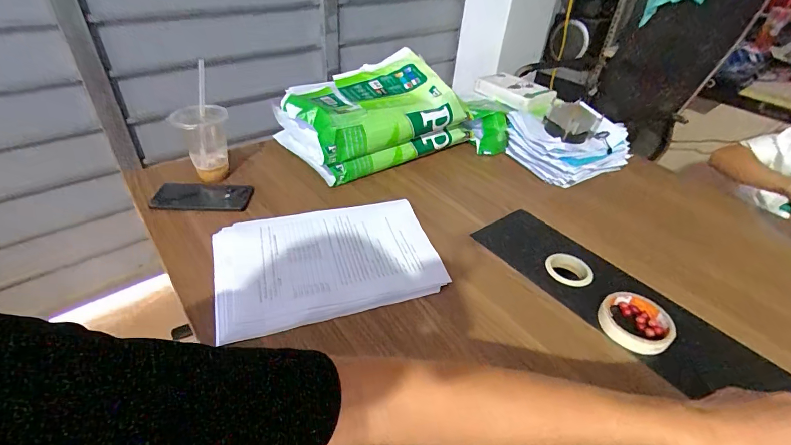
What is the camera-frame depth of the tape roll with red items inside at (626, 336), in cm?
53.3
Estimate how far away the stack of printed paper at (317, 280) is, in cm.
58.5
